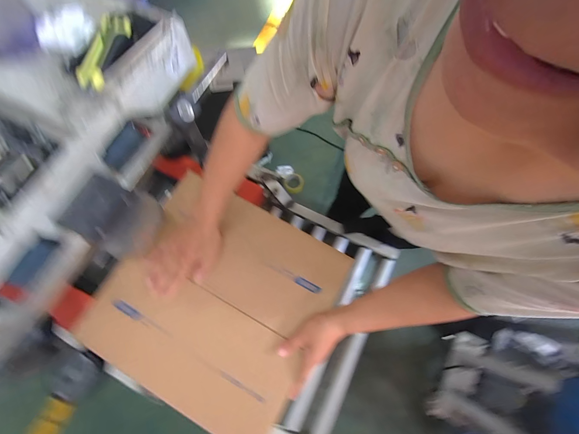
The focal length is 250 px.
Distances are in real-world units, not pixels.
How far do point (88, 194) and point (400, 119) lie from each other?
1.420 feet

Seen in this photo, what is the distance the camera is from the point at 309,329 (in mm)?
404

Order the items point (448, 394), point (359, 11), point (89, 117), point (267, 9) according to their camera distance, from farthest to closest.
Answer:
point (267, 9) > point (448, 394) > point (89, 117) > point (359, 11)

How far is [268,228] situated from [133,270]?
0.795ft

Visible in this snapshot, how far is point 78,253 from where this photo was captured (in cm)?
36.9

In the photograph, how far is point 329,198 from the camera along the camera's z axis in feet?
4.411

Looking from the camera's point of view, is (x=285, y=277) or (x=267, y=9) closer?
(x=285, y=277)

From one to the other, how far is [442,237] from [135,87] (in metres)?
0.487

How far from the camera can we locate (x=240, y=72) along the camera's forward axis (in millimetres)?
908

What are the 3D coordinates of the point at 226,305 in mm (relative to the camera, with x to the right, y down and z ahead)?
(-109, 153, 434)

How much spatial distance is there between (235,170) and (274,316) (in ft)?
0.833

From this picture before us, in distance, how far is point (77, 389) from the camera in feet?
1.291

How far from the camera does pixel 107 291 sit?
16.99 inches

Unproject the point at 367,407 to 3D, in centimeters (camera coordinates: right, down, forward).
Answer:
(33.0, 80.7, 106.5)

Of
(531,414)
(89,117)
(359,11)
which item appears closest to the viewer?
(359,11)

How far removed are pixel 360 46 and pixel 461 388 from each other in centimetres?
119.5

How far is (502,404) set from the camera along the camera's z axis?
767mm

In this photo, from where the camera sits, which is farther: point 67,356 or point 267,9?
point 267,9

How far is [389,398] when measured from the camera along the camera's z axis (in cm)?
106.8

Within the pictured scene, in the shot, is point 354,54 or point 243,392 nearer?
point 354,54

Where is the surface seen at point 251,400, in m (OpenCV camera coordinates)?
(-0.060, 0.288, 0.395)

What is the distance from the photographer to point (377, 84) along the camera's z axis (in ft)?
0.677

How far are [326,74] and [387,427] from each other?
1325 millimetres
